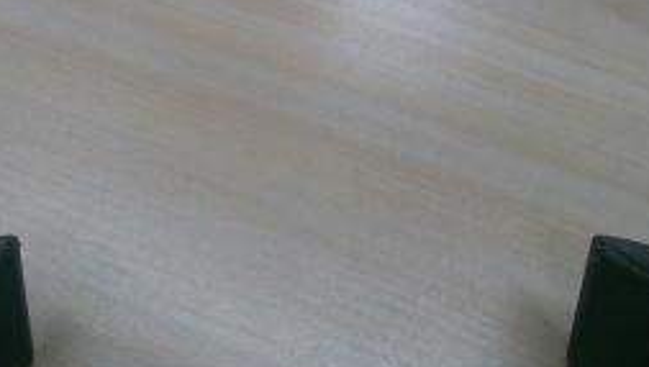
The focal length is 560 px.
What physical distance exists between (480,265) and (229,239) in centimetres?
5.1

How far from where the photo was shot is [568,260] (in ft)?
0.394

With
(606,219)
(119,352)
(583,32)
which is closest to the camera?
(119,352)

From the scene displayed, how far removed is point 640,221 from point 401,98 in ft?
0.184

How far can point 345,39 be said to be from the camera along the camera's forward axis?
0.140m

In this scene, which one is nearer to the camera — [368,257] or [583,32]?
[368,257]

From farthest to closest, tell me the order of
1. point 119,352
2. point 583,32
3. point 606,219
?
point 583,32, point 606,219, point 119,352

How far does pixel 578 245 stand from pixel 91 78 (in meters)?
0.113

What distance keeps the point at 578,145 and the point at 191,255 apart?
0.089 m

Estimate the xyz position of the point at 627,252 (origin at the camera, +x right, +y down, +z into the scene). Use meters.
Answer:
(0.041, 0.010, 0.082)

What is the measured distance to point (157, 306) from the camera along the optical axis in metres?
0.103

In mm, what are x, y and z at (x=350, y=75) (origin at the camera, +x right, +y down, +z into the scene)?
(6, -25, 135)

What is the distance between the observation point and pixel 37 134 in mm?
117

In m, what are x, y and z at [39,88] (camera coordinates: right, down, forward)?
(-0.066, -0.022, 0.122)

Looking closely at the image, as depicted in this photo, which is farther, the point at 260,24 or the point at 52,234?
the point at 260,24

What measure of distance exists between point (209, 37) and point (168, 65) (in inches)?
0.51

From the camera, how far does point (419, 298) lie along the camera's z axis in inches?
4.39

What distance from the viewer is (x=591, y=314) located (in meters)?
0.086

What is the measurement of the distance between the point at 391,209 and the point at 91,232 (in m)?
0.062

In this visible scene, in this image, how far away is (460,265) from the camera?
116 millimetres

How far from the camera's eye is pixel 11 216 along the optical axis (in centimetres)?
10.7

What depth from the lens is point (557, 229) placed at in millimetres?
123
